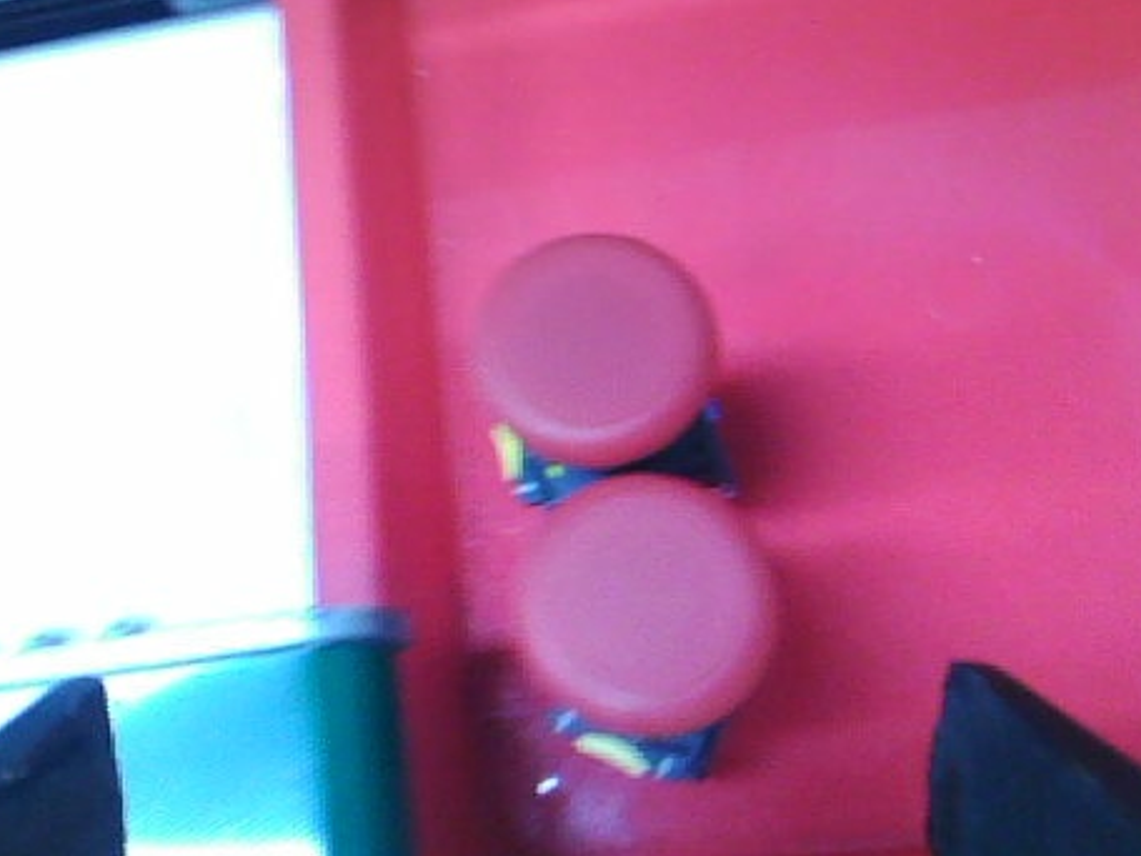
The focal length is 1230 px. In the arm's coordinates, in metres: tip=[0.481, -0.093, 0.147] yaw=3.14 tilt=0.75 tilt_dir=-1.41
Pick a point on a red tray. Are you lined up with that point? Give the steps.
Red tray: at (972, 133)
Going straight down, the gripper lands at: (659, 842)
Error right in the image ≈ 0.077 m
Error up in the image ≈ 0.143 m
Image right, in the arm's axes = (cos(yaw), sin(yaw)) = (cos(3.14), sin(3.14)) = (-1.000, 0.002)
Image up, in the arm's axes = (-sin(yaw), cos(yaw)) = (-0.002, -1.000)
Move = error right × image right + error up × image up = 0.077 × (-1.000, 0.002) + 0.143 × (-0.002, -1.000) = (-0.077, -0.143) m
Goal = tip + move = (0.481, -0.093) + (-0.077, -0.143) = (0.404, -0.236) m
Distance to move = √((-0.077)² + (-0.143)²) = 0.162 m
Lined up (within 0.02 m)? 0.162 ≥ 0.02, so no
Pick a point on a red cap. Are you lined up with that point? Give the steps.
Red cap: at (594, 344)
Going straight down, the gripper lands at: (659, 842)
Error right in the image ≈ 0.000 m
Error up in the image ≈ 0.066 m
Image right, in the arm's axes = (cos(yaw), sin(yaw)) = (cos(3.14), sin(3.14)) = (-1.000, 0.002)
Image up, in the arm's axes = (-sin(yaw), cos(yaw)) = (-0.002, -1.000)
Move = error right × image right + error up × image up = 0.000 × (-1.000, 0.002) + 0.066 × (-0.002, -1.000) = (0.000, -0.066) m
Goal = tip + move = (0.481, -0.093) + (0.000, -0.066) = (0.481, -0.159) m
Distance to move = √(0.000² + (-0.066)²) = 0.066 m
Lined up (within 0.02 m)? 0.066 ≥ 0.02, so no
